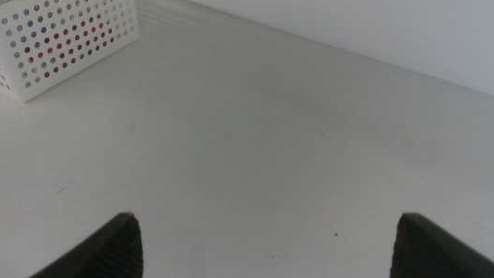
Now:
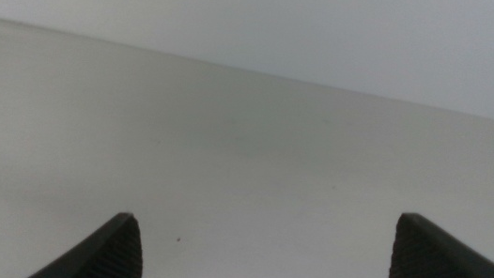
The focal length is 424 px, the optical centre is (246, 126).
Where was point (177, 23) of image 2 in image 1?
[354, 19]
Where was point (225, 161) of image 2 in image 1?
[390, 166]
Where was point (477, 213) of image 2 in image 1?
out of view
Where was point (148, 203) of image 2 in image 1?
[308, 193]
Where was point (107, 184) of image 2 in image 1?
[271, 167]
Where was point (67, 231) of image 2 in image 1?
[232, 203]
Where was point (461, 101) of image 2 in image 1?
out of view
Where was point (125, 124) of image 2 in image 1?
[291, 113]
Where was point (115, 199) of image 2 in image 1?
[277, 183]
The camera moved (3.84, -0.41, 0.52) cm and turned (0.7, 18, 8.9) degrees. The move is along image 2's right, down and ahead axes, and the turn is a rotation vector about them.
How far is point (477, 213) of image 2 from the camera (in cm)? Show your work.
Same point in image 1: out of view, so can't triangulate
Estimated depth ≈ 47.6 cm
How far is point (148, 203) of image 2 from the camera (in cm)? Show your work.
Same point in image 1: (308, 193)
Lens distortion: small
With the camera's turn undone = (308, 193) rotated by (-0.7, -18, -8.9) degrees = (184, 198)
Shift in x = 184 - 148 = 36 px
Pixels from centre = 184 - 246 = -62 px
Depth = (focal length · move right - pixels from centre · move ahead) / shift = (424 · 3.84 - (-62) · 0.52) / 36 = (1628.16 - (-32.24)) / 36 = 1660.4 / 36 = 46.1 cm
